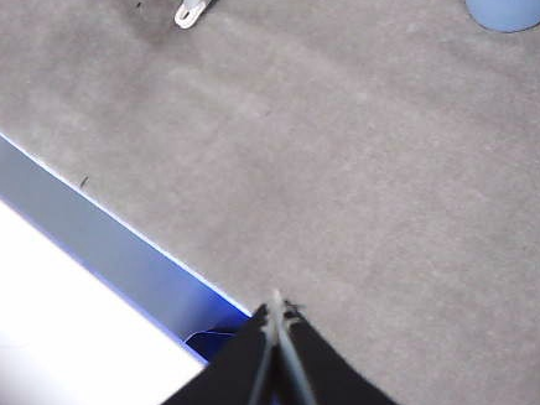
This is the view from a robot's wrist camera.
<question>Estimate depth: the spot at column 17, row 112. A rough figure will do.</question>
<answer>47 cm</answer>
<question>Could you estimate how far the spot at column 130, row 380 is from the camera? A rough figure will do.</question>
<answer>37 cm</answer>
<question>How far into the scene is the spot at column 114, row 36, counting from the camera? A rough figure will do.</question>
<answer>46 cm</answer>
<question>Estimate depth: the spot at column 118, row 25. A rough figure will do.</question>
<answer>47 cm</answer>
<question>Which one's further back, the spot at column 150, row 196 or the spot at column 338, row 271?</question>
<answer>The spot at column 150, row 196</answer>
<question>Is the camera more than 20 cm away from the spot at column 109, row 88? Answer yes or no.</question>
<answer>Yes</answer>
